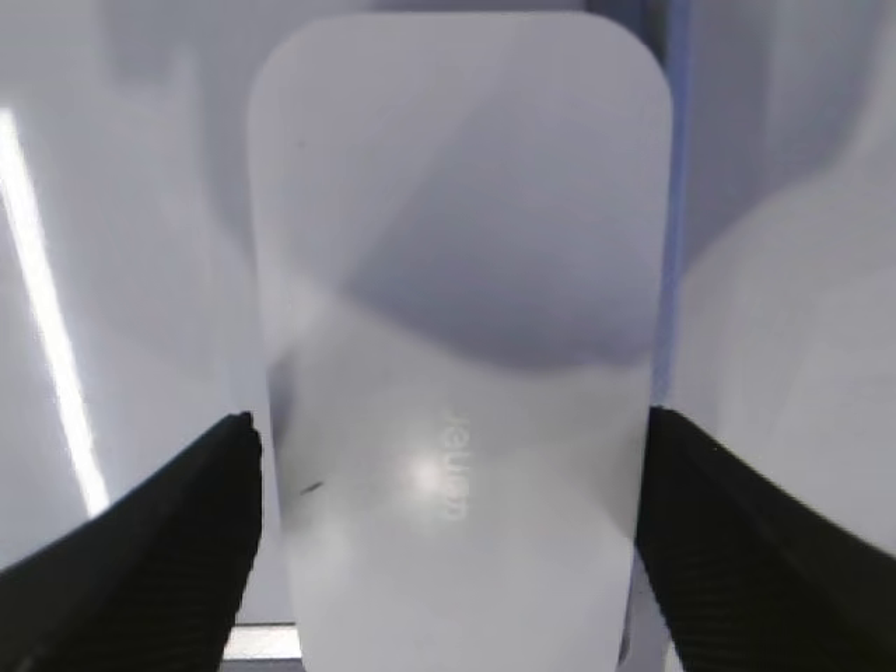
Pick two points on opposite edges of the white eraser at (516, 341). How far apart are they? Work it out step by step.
Actual span ≈ 6.0 cm
Opposite edges: (265, 341), (653, 341)
Span in the image = 653 - 265 = 388 px
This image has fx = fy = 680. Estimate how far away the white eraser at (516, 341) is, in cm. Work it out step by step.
Depth = focal length * actual span / span in the image = 680 * 6.0 / 388 = 10.5 cm
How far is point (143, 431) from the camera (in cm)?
15.4
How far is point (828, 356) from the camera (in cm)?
15.2
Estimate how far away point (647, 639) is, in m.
0.160
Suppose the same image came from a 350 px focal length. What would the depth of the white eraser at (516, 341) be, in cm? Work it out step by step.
Depth = focal length * actual span / span in the image = 350 * 6.0 / 388 = 5.4 cm
